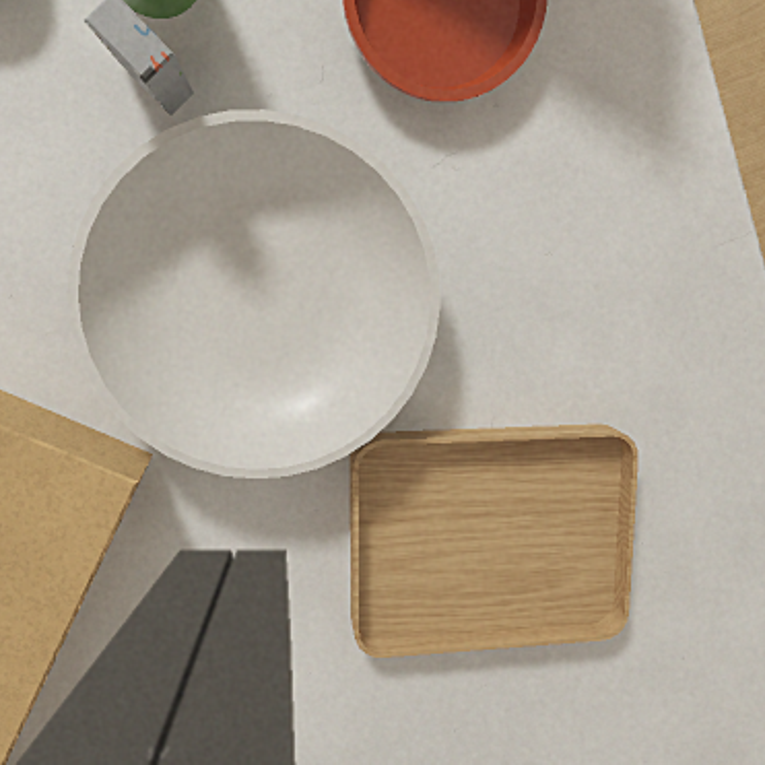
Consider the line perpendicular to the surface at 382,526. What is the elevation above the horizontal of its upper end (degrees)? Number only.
90
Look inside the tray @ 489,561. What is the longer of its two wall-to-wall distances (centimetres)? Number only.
10
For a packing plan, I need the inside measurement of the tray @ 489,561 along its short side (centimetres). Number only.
8
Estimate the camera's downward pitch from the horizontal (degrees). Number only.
76
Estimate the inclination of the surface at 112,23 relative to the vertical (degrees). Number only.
90
